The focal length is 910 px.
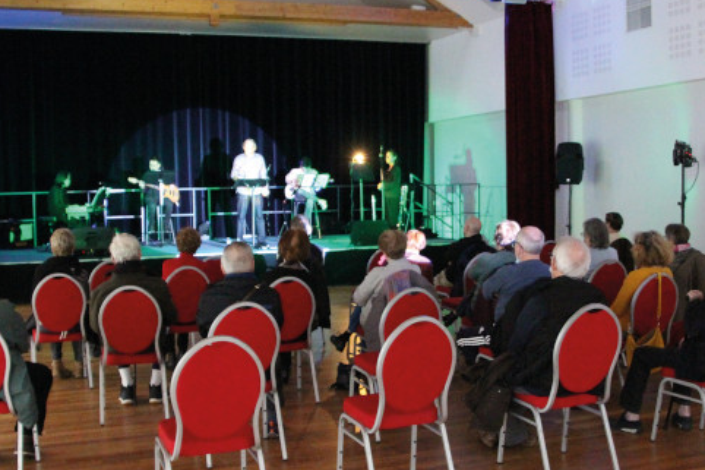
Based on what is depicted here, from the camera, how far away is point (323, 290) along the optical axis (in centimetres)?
588

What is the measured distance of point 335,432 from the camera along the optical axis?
5265 millimetres

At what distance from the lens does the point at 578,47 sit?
12.5 meters

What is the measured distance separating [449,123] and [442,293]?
30.4ft

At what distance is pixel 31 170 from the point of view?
48.8 ft

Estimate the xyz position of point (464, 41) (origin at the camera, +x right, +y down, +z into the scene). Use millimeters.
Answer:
(1900, -3275, 15380)

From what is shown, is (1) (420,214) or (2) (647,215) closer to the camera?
(2) (647,215)

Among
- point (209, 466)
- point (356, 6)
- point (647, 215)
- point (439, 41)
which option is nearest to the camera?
point (209, 466)

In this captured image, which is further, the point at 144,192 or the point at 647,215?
the point at 144,192

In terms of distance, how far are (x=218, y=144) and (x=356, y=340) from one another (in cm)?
1077

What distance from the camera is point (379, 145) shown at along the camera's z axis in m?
16.9

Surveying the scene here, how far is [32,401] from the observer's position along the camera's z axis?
438 centimetres

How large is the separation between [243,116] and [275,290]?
37.2ft

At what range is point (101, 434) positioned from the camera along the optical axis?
17.4ft

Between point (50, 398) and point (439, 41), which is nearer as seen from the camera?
point (50, 398)

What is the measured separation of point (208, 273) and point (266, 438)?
252 centimetres

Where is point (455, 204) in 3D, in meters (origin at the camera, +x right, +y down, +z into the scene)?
(1.84, -0.55, 16.11)

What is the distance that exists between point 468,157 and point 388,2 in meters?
2.99

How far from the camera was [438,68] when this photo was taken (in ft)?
54.4

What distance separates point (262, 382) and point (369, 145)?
13.4 meters

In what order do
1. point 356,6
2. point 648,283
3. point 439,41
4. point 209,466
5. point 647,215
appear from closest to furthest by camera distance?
point 209,466 < point 648,283 < point 647,215 < point 356,6 < point 439,41

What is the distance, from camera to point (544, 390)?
4.36m

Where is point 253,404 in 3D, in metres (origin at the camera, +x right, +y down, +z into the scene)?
(-0.40, 0.69, 3.68)
